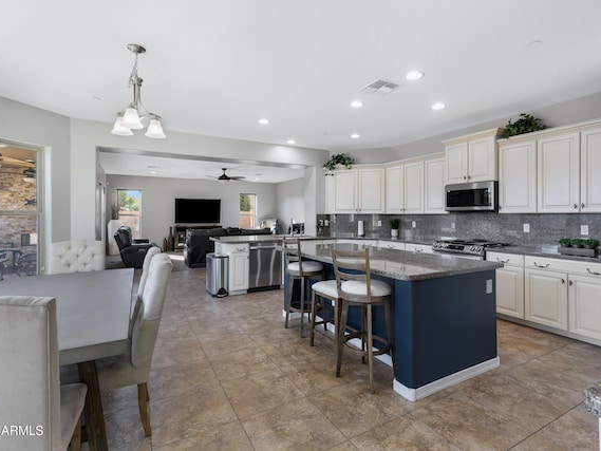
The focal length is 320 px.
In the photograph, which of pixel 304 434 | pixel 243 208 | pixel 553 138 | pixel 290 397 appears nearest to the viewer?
pixel 304 434

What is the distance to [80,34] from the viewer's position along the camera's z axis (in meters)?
2.41

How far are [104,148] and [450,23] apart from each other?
4571 millimetres

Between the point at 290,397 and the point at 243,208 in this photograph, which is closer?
the point at 290,397

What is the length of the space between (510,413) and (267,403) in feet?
5.17

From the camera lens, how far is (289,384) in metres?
2.43

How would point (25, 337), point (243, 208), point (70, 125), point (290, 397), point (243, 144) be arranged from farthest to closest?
point (243, 208), point (243, 144), point (70, 125), point (290, 397), point (25, 337)

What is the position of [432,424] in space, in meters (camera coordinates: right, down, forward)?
(0.81, 1.21, 1.96)

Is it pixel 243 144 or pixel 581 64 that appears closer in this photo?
pixel 581 64

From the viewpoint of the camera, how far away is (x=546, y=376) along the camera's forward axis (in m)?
2.50

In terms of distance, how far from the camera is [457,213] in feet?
16.3

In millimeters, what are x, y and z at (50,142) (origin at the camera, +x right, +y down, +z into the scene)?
(-3147, -1049, 4129)

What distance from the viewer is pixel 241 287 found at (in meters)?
5.18

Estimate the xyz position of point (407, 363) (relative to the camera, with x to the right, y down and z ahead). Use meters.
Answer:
(0.74, 0.96, 2.24)

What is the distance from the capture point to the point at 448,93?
138 inches

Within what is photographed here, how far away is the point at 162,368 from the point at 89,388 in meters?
1.22

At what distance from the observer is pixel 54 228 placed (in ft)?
13.7

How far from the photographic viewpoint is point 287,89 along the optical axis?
3.42 meters

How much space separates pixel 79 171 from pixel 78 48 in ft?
7.58

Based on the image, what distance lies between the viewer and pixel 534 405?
83.8 inches

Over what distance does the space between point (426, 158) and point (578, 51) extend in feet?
8.62

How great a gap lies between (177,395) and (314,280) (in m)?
1.93

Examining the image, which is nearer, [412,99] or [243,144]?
[412,99]
